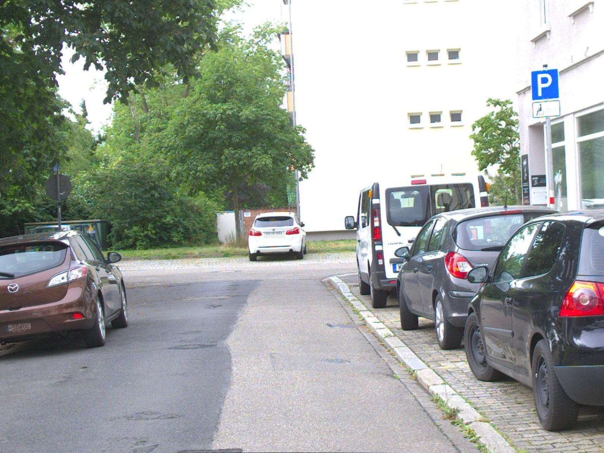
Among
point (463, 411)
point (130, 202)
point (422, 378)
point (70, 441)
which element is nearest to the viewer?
point (70, 441)

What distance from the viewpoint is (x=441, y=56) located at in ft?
190

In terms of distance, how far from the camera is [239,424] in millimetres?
9477

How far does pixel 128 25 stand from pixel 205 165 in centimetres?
2173

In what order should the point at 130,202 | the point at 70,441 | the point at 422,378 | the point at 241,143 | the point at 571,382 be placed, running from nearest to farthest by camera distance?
the point at 571,382, the point at 70,441, the point at 422,378, the point at 241,143, the point at 130,202

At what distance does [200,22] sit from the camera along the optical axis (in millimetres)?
27366

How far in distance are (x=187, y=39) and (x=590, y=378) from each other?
17924mm

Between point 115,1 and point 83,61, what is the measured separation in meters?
1.47

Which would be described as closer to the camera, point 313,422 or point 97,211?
point 313,422

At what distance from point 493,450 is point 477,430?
25.8 inches

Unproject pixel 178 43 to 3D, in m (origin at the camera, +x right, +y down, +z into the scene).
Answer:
(-2.36, -3.47, 24.62)

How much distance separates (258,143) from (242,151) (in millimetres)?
2420

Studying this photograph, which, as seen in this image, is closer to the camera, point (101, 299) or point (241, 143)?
point (101, 299)

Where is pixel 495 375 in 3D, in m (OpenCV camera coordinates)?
(1.67, 1.27, 11.17)

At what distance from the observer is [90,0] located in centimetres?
2381

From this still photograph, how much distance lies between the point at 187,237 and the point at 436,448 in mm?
47216

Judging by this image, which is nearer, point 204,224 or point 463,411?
point 463,411

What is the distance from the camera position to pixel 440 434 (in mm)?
9095

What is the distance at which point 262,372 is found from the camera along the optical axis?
12.1 metres

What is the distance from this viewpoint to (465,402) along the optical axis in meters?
10.3

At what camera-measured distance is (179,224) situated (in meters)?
55.6

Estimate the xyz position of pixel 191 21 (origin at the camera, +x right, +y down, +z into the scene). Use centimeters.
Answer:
(-228, -421, 2670)

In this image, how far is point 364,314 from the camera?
19.6 metres
